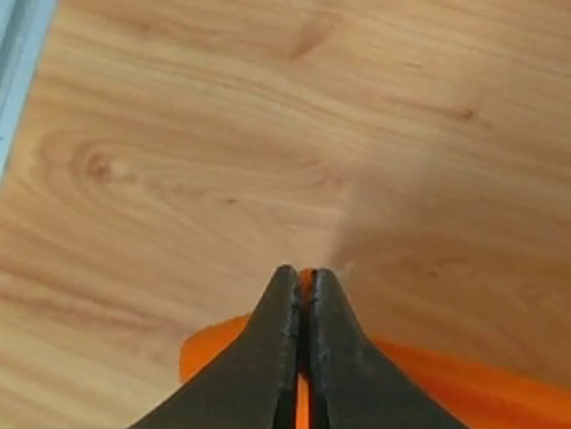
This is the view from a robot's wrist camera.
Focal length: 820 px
Q1. What's the camera depth reading for pixel (63, 411) (mm)? Tell me briefly.
A1. 298 mm.

Q2. Camera distance of pixel (190, 84) (mm)? Tell me briefly.
A2. I'd say 288 mm.

Q3. More than 50 mm between the camera and pixel (238, 348)? Reply YES or NO.
A3. YES

Q4. 200 mm: is pixel (199, 223) farther than that from the camera? Reply YES or NO.
A4. YES

Q5. In this picture, how far from the camera is pixel (40, 415) (mm)? Tell me briefly.
A5. I'd estimate 301 mm.

